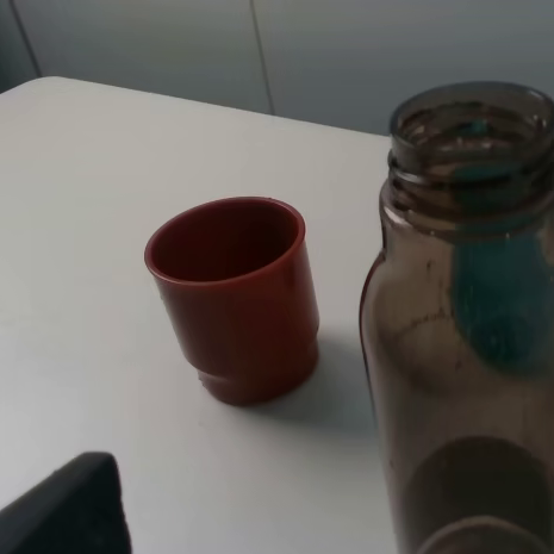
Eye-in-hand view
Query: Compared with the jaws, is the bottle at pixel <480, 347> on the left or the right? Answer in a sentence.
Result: To line up with the bottle at pixel <480, 347>, the gripper must shift right.
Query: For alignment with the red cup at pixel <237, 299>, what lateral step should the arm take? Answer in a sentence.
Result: The horizontal offset in the image from the tool tip to the red cup at pixel <237, 299> is 0.063m left.
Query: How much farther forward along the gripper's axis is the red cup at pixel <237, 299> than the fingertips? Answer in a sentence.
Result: For the fingertips to be even with the red cup at pixel <237, 299>, the arm must advance 0.211m.
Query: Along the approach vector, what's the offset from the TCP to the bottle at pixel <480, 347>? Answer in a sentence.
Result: The approach depth from the fingertips to the bottle at pixel <480, 347> is about 0.057m.
